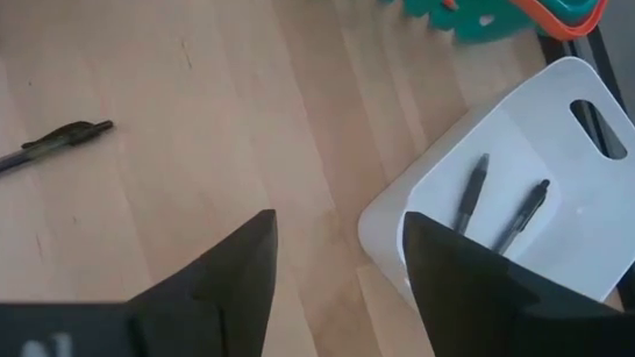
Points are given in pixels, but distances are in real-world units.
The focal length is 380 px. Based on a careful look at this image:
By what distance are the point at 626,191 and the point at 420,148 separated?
15.5cm

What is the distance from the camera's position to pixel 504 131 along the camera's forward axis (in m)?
0.334

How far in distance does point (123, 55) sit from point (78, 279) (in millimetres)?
154

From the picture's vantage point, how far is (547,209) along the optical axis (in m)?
0.339

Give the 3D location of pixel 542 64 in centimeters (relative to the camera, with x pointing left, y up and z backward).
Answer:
(-21.1, 10.7, -35.8)

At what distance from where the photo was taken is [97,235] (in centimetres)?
24.2

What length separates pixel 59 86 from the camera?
243 millimetres

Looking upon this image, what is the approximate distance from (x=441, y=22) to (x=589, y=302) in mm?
288

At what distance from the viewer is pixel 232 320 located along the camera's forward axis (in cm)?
6.7

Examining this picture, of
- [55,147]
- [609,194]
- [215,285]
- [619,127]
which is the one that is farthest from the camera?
[609,194]

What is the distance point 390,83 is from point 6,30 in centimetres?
27.5

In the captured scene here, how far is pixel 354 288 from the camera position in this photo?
0.942 ft

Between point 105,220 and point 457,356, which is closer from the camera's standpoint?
point 457,356

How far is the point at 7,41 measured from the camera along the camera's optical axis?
0.778 ft

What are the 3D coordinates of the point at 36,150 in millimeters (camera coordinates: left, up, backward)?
(180, 18, -233)

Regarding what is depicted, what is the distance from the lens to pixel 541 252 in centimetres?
31.6

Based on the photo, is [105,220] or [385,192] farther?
[385,192]

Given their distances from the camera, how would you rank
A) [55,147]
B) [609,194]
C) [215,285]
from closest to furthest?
[215,285] < [55,147] < [609,194]

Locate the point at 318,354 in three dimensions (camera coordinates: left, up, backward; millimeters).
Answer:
(0, -128, -275)

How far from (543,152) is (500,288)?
0.319 metres

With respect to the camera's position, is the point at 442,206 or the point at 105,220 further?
the point at 442,206

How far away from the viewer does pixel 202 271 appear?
6.8cm

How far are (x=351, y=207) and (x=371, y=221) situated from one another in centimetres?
3.0
